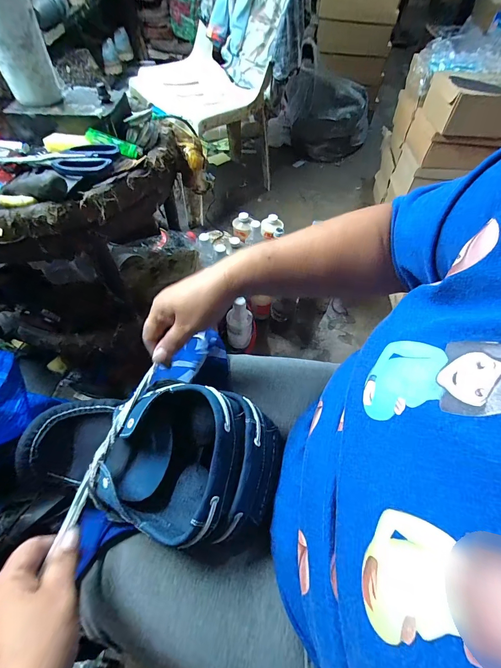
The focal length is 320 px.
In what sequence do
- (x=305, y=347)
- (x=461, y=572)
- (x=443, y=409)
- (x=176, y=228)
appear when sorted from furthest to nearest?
(x=305, y=347) > (x=176, y=228) > (x=443, y=409) > (x=461, y=572)

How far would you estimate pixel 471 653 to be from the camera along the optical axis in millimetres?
131

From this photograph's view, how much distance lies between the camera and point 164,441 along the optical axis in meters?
0.352

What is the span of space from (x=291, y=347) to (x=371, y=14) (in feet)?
5.113

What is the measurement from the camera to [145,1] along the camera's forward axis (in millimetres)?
1259

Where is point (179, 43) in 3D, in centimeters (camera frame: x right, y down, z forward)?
(-31.8, -132.2, 136.8)

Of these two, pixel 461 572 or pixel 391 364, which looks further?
pixel 391 364

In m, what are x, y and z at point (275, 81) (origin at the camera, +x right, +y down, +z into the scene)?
(0.079, -0.770, 0.917)

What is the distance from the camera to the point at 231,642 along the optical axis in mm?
292

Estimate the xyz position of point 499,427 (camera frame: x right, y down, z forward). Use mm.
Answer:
(120, 44, 155)

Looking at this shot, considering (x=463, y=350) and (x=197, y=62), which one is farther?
(x=197, y=62)

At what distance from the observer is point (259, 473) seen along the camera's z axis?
0.322 meters

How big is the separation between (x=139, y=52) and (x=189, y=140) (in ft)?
4.436

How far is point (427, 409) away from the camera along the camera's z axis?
179 millimetres

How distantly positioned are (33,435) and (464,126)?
1130mm

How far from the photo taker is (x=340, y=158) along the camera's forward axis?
1462 mm

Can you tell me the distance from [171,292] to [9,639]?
26.6 centimetres

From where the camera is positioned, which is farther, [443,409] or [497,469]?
[443,409]

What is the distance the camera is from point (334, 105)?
1335mm

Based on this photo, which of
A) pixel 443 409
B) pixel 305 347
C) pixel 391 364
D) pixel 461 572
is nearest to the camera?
pixel 461 572

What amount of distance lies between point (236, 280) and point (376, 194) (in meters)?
1.214

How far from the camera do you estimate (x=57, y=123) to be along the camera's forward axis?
1.540 feet

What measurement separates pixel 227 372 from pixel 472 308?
0.947 ft
